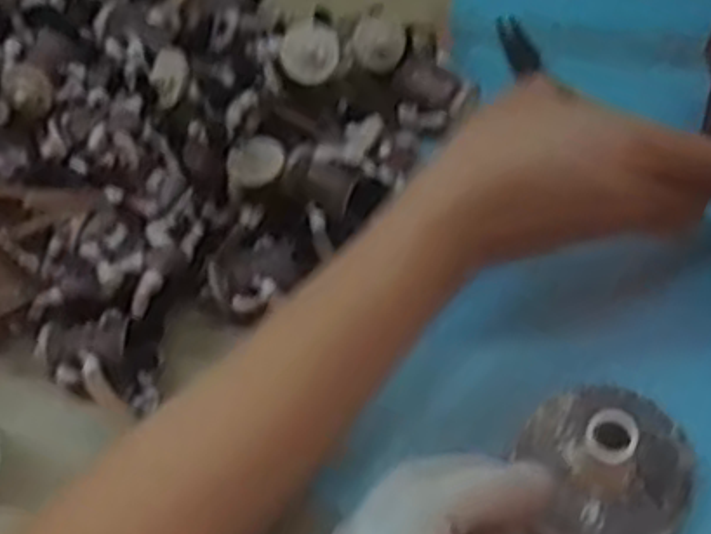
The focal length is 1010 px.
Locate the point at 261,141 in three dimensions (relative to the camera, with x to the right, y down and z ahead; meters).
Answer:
(-0.043, -0.058, 0.486)

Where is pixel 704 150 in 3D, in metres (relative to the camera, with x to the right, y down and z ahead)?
(0.146, -0.048, 0.414)

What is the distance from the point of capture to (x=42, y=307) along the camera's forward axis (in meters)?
0.49

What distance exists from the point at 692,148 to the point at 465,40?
20.5cm

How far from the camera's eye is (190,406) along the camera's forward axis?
0.37 metres

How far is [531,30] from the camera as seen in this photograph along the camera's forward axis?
0.57 meters

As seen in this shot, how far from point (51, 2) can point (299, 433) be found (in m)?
0.33

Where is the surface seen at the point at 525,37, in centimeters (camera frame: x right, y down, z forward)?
(9.7, -12.7, 57.0)

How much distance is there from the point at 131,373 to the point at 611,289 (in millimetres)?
230

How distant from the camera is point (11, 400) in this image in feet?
1.60

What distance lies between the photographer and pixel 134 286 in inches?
18.20

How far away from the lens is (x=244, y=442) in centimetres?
36.6

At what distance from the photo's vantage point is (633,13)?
1.920 ft

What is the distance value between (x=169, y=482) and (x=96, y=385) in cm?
12.4

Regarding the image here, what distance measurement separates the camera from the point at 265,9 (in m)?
0.59

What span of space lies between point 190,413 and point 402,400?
0.13 metres

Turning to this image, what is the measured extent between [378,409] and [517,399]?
0.214ft

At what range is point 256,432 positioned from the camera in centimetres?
36.8
